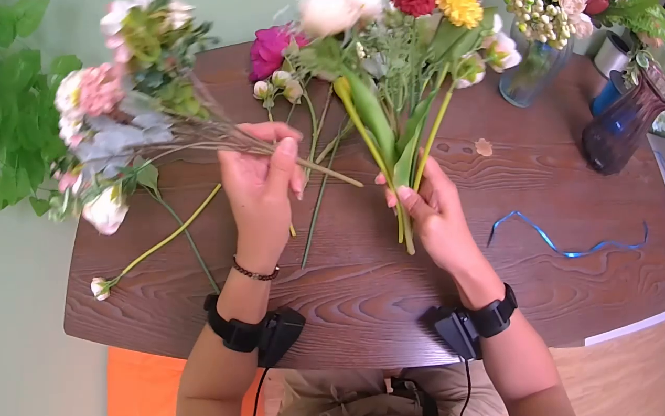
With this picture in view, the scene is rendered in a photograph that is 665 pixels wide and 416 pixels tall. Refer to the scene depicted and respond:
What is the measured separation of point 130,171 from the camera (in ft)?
0.74

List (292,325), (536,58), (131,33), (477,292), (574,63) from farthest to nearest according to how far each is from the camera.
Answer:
(574,63) → (536,58) → (292,325) → (477,292) → (131,33)

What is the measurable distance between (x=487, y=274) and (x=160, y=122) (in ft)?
1.10

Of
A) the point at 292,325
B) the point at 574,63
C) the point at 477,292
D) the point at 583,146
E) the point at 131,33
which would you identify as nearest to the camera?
the point at 131,33

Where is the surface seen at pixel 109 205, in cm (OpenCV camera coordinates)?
(-18.3, -0.5, 22.1)

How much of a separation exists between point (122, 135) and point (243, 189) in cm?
11.1

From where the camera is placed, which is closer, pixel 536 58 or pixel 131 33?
pixel 131 33

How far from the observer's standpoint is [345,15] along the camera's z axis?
0.565 ft

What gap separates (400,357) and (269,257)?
0.676 ft

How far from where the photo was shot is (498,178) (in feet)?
1.43

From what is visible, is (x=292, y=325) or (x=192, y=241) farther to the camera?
(x=192, y=241)

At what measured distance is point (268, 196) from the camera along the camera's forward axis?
0.27 m

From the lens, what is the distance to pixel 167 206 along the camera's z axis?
18.11 inches

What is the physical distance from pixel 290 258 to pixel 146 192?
0.28 m

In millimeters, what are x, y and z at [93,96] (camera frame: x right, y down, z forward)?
(-168, -83, 174)

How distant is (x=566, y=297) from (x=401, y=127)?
34.2 cm

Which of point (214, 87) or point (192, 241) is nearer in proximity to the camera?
point (192, 241)

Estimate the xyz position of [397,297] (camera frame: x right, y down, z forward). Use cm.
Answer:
(8.1, 10.9, 38.1)

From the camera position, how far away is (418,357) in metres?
0.35

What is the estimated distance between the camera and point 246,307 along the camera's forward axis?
293 millimetres

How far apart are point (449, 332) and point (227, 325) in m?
0.24

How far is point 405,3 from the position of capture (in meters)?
0.19

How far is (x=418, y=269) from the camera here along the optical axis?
0.39 metres
